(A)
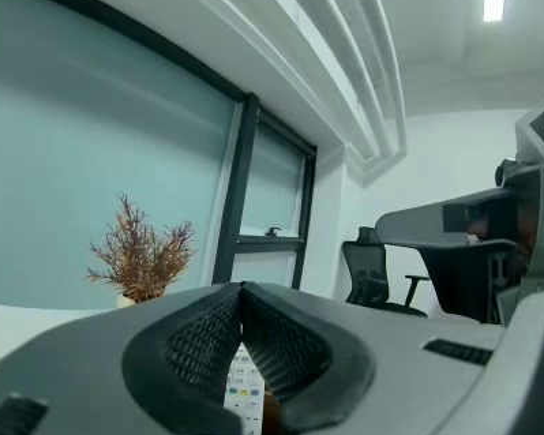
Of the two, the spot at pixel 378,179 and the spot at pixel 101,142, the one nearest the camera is the spot at pixel 101,142.
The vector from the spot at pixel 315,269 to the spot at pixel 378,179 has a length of 151.1 cm.
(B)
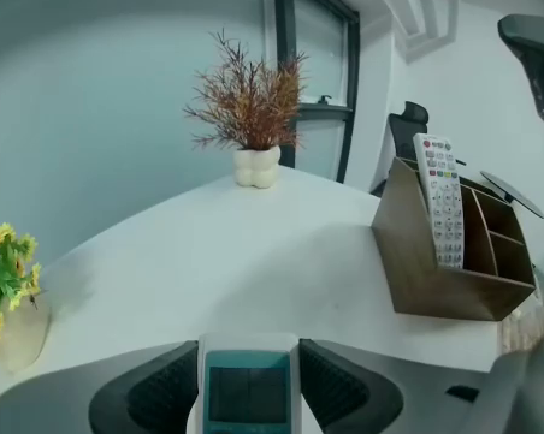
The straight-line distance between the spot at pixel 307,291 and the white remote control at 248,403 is 12.9 cm.
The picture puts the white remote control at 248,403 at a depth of 7.1 cm.
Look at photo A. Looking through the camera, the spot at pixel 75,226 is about 55.5 cm away.
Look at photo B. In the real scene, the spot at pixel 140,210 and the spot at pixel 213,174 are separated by 36.7 cm, point to point.
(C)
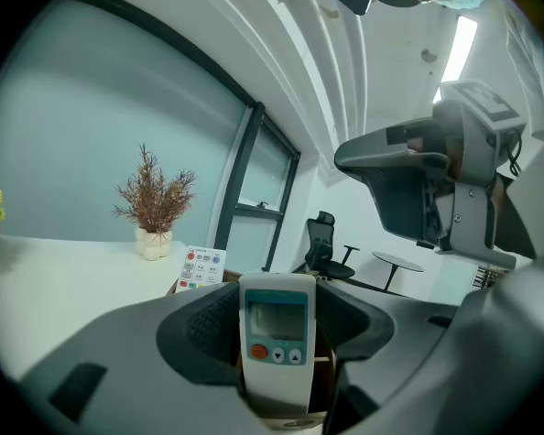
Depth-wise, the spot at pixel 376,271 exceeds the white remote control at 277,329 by 199.4 cm.
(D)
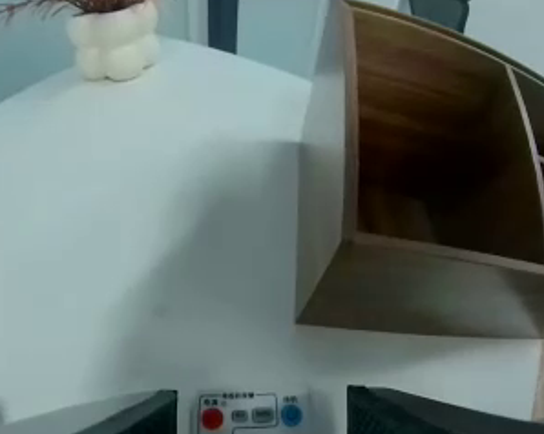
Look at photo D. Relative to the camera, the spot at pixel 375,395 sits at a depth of 7.5 cm.
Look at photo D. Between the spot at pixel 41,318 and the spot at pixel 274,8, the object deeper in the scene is the spot at pixel 274,8.
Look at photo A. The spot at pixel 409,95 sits 228.8 cm from the camera.
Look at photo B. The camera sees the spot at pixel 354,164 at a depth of 174.1 cm.
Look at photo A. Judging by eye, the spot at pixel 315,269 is 181.6 cm from the camera.
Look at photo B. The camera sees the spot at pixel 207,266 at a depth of 21.3 cm.
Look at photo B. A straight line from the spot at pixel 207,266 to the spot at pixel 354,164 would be 185.9 cm long.
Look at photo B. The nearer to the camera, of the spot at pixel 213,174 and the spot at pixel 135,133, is the spot at pixel 135,133.
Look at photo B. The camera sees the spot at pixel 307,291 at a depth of 18.6 cm.
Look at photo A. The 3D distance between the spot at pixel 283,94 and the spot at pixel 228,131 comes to 40.3 cm.
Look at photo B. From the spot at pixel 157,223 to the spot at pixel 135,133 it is 45.6 cm.
